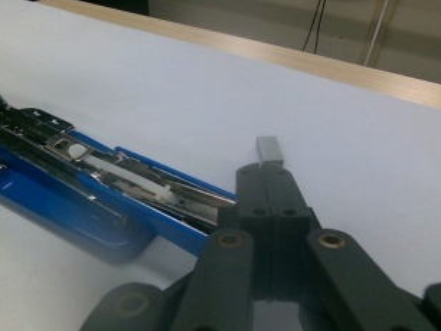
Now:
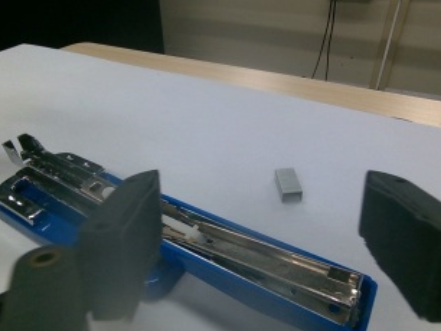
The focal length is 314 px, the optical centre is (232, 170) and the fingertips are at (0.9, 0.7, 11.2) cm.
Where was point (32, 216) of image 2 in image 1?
out of view
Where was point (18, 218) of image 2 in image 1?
out of view
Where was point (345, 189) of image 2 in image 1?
[327, 159]
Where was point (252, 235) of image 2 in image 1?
[227, 196]
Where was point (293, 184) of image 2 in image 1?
[275, 152]
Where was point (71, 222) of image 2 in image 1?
[37, 181]
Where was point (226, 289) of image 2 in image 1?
[198, 252]
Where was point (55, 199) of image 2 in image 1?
[17, 156]
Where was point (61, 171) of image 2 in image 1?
[26, 128]
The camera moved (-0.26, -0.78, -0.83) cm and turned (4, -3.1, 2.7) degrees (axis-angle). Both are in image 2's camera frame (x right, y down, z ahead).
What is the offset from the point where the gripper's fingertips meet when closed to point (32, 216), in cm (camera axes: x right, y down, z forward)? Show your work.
Same point in image 1: out of view, so can't triangulate
Depth by eye ≈ 17.0 cm
Right of the camera ≈ -11.0 cm
Down from the camera ≈ 2.5 cm
From the fingertips = (right, down, depth) − fingertips = (-11.0, 2.5, 17.0) − (0.9, 0.7, 11.2) = (-11.9, 1.8, 5.8) cm
Is that point where the fingertips would close? no
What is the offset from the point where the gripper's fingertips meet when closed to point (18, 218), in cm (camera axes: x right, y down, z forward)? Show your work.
Same point in image 1: out of view, so can't triangulate
Depth by eye ≈ 17.7 cm
Right of the camera = (x − centre x) × depth ÷ focal length = (18 − 232) × 17.7 ÷ 314 = -12.1 cm
Down from the camera = (y − centre y) × depth ÷ focal length = (218 − 170) × 17.7 ÷ 314 = 2.7 cm
From the fingertips = (right, down, depth) − fingertips = (-12.1, 2.7, 17.7) − (0.9, 0.7, 11.2) = (-13.0, 2.0, 6.5) cm
Is that point where the fingertips would close? no
